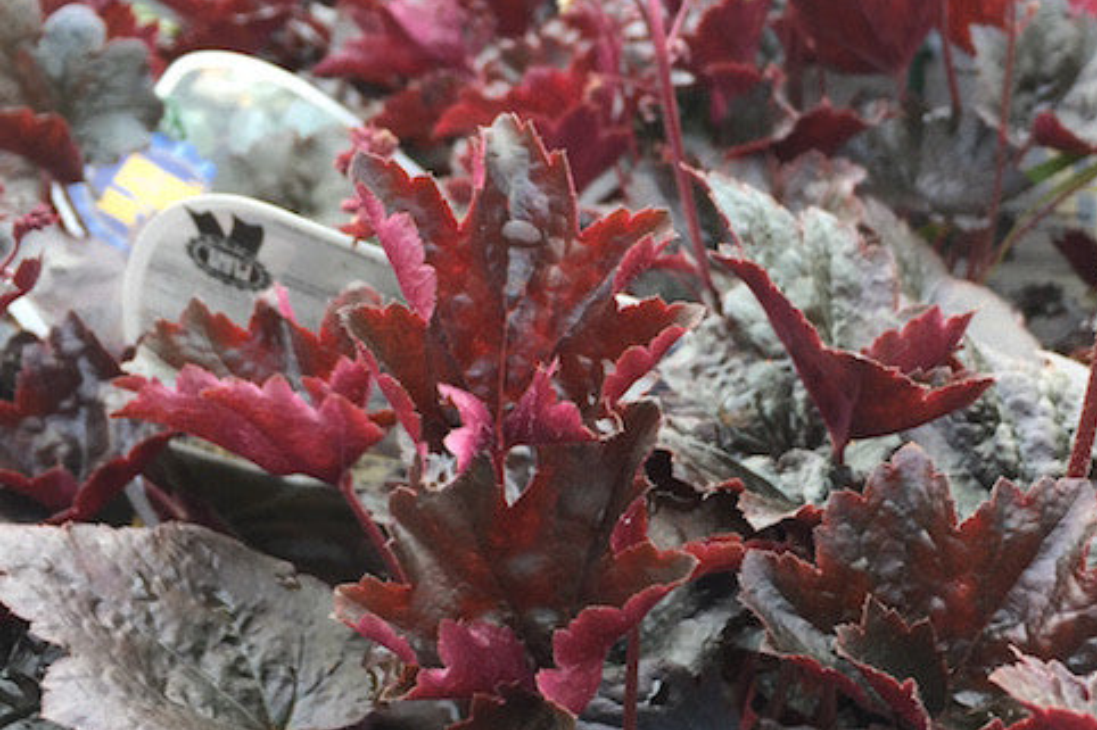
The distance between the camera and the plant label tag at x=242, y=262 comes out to fifty-nine centimetres.
